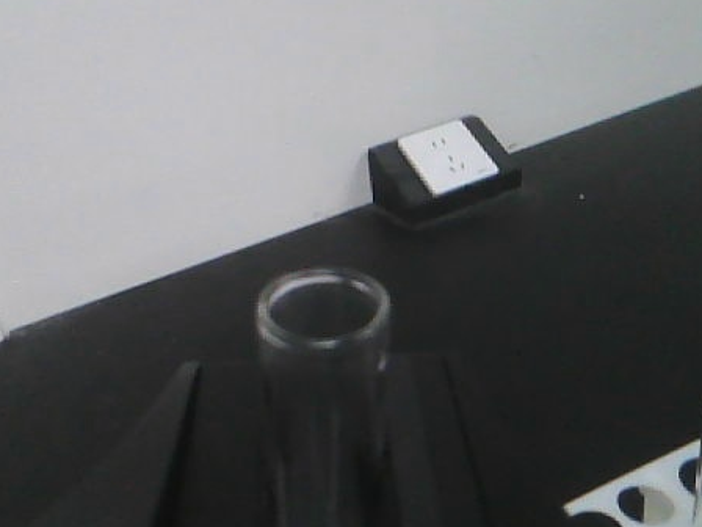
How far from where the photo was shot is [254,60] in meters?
0.766

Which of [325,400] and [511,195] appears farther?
[511,195]

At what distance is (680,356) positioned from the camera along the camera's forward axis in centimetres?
59.4

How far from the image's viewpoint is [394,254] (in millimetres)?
787

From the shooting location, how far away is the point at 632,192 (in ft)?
2.730

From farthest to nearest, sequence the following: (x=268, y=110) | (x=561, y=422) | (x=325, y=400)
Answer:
(x=268, y=110) > (x=561, y=422) > (x=325, y=400)

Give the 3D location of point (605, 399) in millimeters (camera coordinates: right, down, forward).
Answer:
(180, 95, 565)

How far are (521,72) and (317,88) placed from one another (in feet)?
0.886

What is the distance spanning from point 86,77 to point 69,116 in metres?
0.040

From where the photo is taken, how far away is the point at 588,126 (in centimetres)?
100.3

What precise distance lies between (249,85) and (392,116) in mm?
177

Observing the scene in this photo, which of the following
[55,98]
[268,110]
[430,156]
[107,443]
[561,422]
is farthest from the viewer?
[430,156]

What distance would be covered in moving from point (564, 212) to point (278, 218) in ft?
1.000

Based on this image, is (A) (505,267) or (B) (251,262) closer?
(A) (505,267)

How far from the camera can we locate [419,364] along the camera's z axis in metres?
0.111

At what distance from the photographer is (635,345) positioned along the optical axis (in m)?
0.612

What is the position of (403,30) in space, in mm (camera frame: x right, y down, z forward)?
(57, -253, 831)

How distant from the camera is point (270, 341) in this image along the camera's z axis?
0.303 feet

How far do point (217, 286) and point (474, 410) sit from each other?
2.264 feet

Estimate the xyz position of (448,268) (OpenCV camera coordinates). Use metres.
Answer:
(0.094, 0.005, 0.748)

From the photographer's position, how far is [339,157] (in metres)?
0.857

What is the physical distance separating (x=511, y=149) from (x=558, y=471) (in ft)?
1.757

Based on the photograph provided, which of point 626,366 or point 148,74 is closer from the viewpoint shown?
point 626,366
